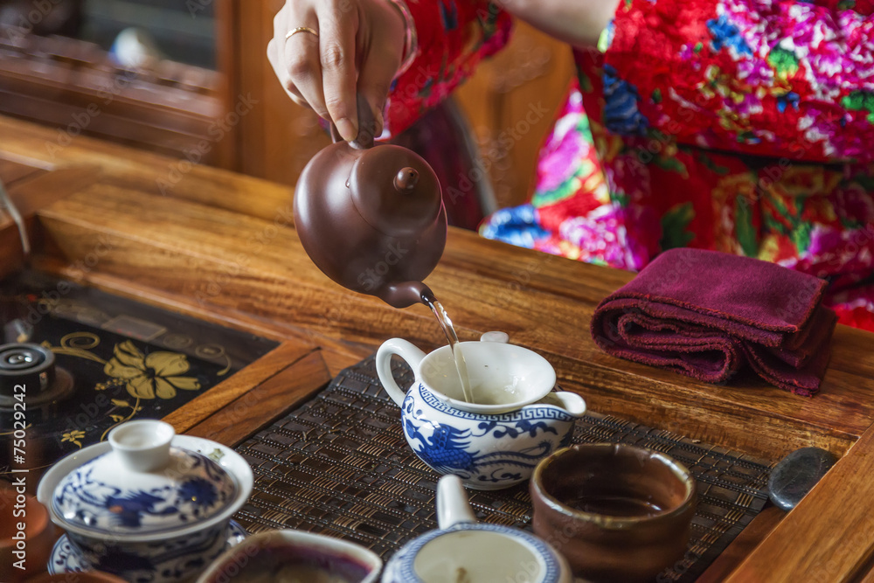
Q1. To pick up the blue and white porcelain cup @ 491,413, how wide is it across in cm?
A1. Side to side, the width of the blue and white porcelain cup @ 491,413 is about 7.9 cm.

Q2. Where along the depth axis is the clay teapot, counting from the camera in cm?
A2. The photo places the clay teapot at a depth of 81.9 cm.

Q3. Please estimate the real-world length of the white gaiwan lid @ 142,484, taking its longest visible dimension. Answer in cm.
A3. The estimate for the length of the white gaiwan lid @ 142,484 is 8.5 cm.

Q4. What's the biggest dimension of the folded maroon towel in cm?
A4. The longest side of the folded maroon towel is approximately 15.5 cm.

Q5. Width across the clay teapot, please. Answer in cm.
A5. The clay teapot is roughly 8.7 cm across.

Q6. Which one is farther, camera-wise: the white gaiwan lid @ 142,484 or the folded maroon towel?
A6. Of the white gaiwan lid @ 142,484 and the folded maroon towel, the one farther from the camera is the folded maroon towel.

Q7. Distance of the blue and white porcelain cup @ 491,413 from the lens in cm?
A7. The distance between the camera and the blue and white porcelain cup @ 491,413 comes out to 78.7 cm.

